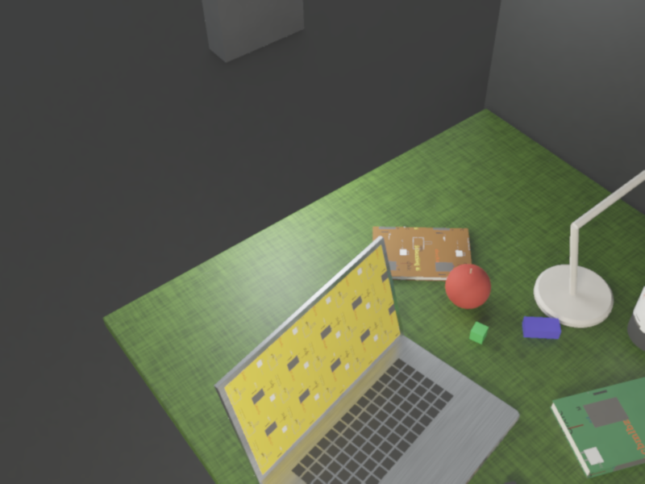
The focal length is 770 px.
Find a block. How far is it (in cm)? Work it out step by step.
Position in the image: (541, 327)
Opposite edges: (522, 326), (559, 328)
Size in the image = √((559 - 522)² + (328 - 326)²) = 37 px
True size ≈ 6.2 cm
Depth = focal length · true size / size in the image = 770 · 6.2 / 37 = 129.0 cm
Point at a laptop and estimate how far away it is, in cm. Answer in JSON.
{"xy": [358, 394], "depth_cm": 123.8}
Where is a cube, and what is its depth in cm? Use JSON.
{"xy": [478, 332], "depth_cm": 130.1}
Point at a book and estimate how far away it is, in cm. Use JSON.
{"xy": [424, 251], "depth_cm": 144.4}
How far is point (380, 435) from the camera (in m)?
1.189
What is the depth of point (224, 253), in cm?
146.7
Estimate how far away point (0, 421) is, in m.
2.223
